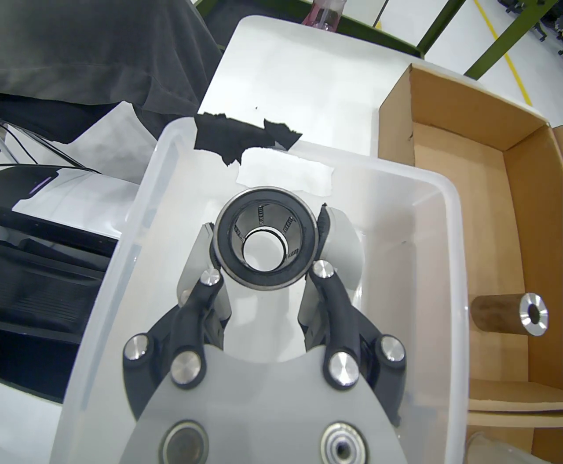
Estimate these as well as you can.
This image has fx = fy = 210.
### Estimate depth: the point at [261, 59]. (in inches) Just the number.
11.8

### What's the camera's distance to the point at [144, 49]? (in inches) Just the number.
11.8

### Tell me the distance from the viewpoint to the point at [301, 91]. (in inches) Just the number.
11.3

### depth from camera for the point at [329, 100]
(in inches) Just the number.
11.3

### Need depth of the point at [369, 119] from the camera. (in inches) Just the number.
11.2

